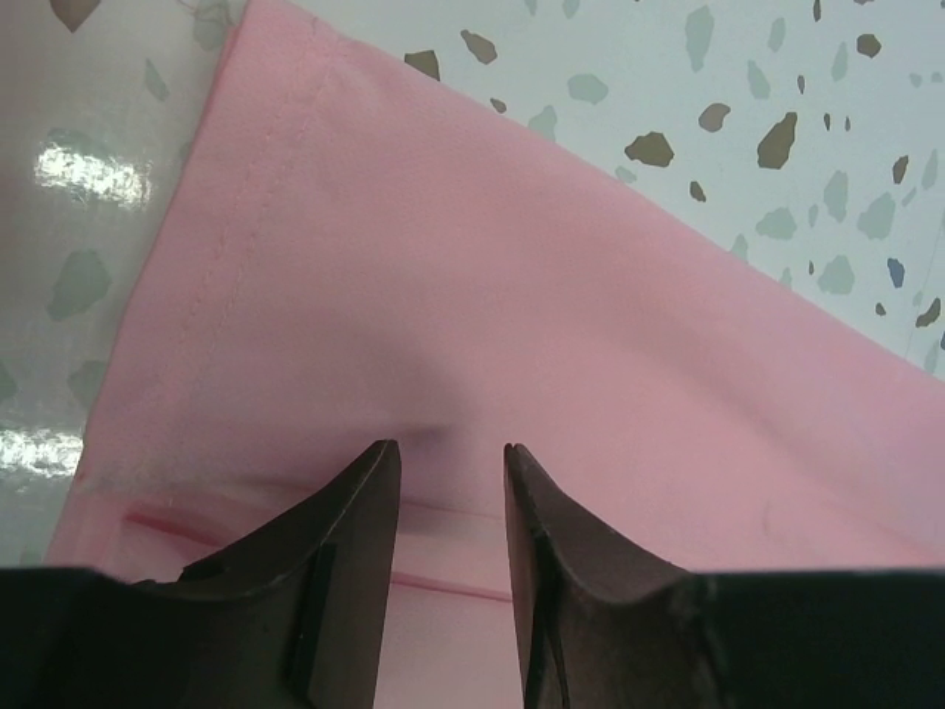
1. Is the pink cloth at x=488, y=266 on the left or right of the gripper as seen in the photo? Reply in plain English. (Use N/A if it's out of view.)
Right, as far as I can tell.
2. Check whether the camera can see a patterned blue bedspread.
No
